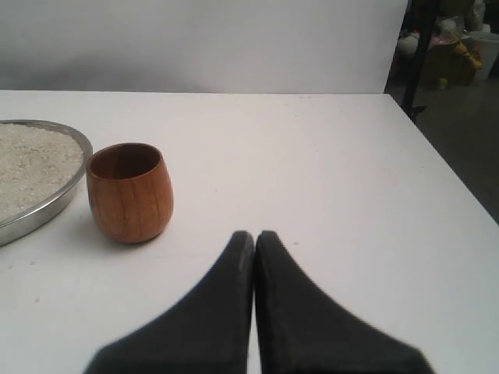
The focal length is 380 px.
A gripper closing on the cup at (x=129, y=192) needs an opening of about 7.1 cm.
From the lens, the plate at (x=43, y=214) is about 36.4 cm away.
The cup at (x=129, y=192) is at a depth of 32.5 cm.
